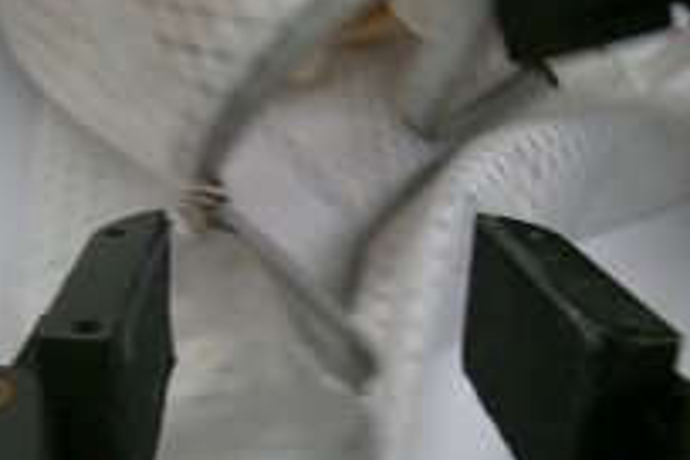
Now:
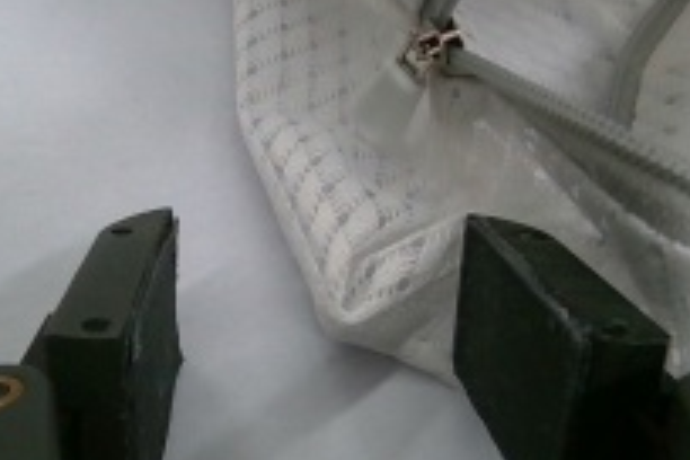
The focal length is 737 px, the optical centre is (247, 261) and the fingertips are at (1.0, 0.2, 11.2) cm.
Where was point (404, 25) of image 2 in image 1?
[183, 185]
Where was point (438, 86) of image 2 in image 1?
[209, 234]
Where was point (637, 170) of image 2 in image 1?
[326, 325]
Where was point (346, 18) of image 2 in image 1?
[130, 190]
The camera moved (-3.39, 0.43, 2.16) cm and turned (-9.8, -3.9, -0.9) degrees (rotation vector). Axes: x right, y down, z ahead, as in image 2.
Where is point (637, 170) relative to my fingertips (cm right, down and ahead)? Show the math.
In image 1: (326, 325)
Lens distortion: small
Without the rotation = (326, 325) rotated by (9.8, 3.9, 0.9) degrees = (377, 200)
Parallax in x = 377 - 637 = -260 px
Pixels from centre = 377 - 247 = 130 px
Depth = (focal length * move right - pixels from centre * move ahead) / parallax = (737 * (-3.39) - 130 * 2.16) / (-260) = (-2498.43 - 280.8) / (-260) = -2779.23 / (-260) = 10.7 cm
Right of the camera = (x - centre x) * depth / focal length = (637 - 247) * 10.7 / 737 = 5.7 cm
Down from the camera = (y - centre y) * depth / focal length = (170 - 261) * 10.7 / 737 = -1.3 cm
From the fingertips = (right, down, depth) - fingertips = (5.7, -1.3, 10.7) - (1.0, 0.2, 11.2) = (4.7, -1.5, -0.5) cm
If I closed now, would that point be between the fingertips? maybe
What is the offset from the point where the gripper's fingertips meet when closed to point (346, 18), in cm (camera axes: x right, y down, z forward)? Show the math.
In image 1: (130, 190)
Lens distortion: small
Without the rotation = (130, 190) rotated by (9.8, 3.9, 0.9) degrees = (180, 59)
Parallax in x = 180 - 346 = -166 px
Pixels from centre = 180 - 247 = -67 px
Depth = (focal length * move right - pixels from centre * move ahead) / parallax = (737 * (-3.39) - (-67) * 2.16) / (-166) = (-2498.43 - (-144.72)) / (-166) = -2353.71 / (-166) = 14.2 cm
Right of the camera = (x - centre x) * depth / focal length = (346 - 247) * 14.2 / 737 = 1.9 cm
Down from the camera = (y - centre y) * depth / focal length = (18 - 261) * 14.2 / 737 = -4.7 cm
From the fingertips = (right, down, depth) - fingertips = (1.9, -4.7, 14.2) - (1.0, 0.2, 11.2) = (0.9, -4.9, 3.0) cm
If I closed now, would that point be between the fingertips? no
